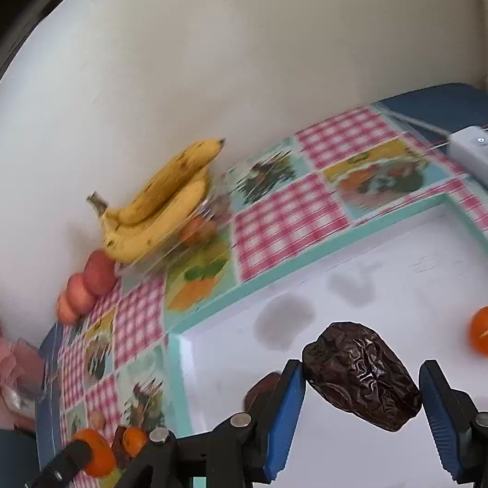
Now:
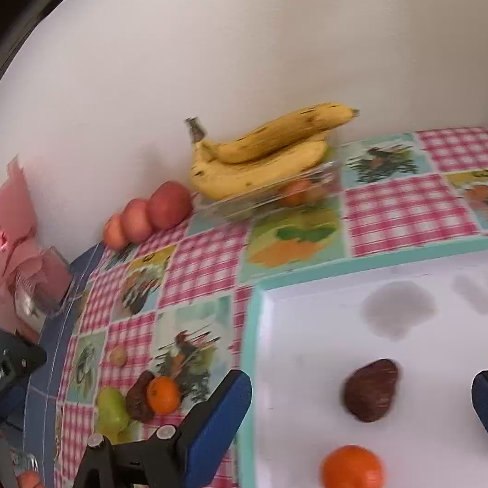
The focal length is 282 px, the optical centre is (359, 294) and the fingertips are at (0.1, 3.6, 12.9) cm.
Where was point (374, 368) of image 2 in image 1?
[264, 383]
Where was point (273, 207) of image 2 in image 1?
[179, 251]
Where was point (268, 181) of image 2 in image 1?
[163, 234]
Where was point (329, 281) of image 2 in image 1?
[224, 312]
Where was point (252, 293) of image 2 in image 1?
[169, 340]
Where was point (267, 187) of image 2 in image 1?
[166, 238]
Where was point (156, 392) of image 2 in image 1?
[129, 441]
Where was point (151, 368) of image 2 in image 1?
[123, 422]
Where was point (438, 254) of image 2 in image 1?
[310, 259]
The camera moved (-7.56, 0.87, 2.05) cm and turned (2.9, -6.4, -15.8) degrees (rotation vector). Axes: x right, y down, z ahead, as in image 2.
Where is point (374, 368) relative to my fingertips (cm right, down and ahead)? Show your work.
Same point in image 1: (264, 383)
Lens distortion: too large to triangulate
Depth by eye ≈ 17.8 cm
Right of the camera = (x − centre x) × depth ÷ focal length = (374 − 359) × 17.8 ÷ 282 = 0.9 cm
Down from the camera = (y − centre y) × depth ÷ focal length = (368 − 294) × 17.8 ÷ 282 = 4.7 cm
From the fingertips = (right, down, depth) − fingertips = (0.9, 4.7, 17.8) − (0.1, 3.6, 12.9) = (0.8, 1.1, 4.9) cm
Between the fingers? no
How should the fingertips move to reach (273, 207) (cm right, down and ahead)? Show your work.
Same point in image 1: (179, 251)
Lens distortion: too large to triangulate
Depth by eye ≈ 31.9 cm
Right of the camera ≈ -10.5 cm
Down from the camera ≈ -10.6 cm
From the fingertips = (right, down, depth) − fingertips = (-10.5, -10.6, 31.9) − (0.1, 3.6, 12.9) = (-10.6, -14.2, 19.0) cm
Between the fingers? no
